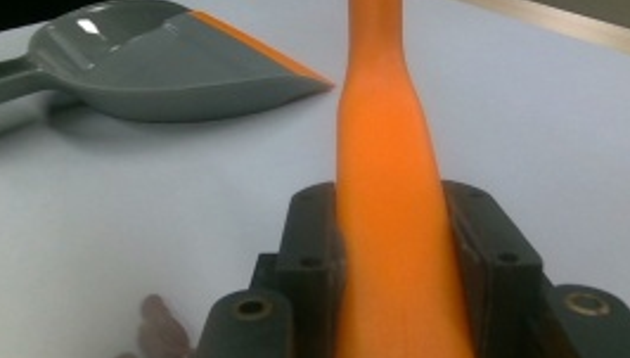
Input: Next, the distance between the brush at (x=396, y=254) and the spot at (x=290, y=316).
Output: 23 mm.
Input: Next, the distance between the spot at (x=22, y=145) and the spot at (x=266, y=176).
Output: 146 mm.
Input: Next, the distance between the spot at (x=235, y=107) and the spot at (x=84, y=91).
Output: 82 mm.
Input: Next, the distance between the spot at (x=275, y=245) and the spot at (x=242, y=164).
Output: 64 mm.
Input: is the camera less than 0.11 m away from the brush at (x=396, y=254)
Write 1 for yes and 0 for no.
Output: 1
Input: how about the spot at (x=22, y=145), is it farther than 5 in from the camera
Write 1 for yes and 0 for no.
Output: 1
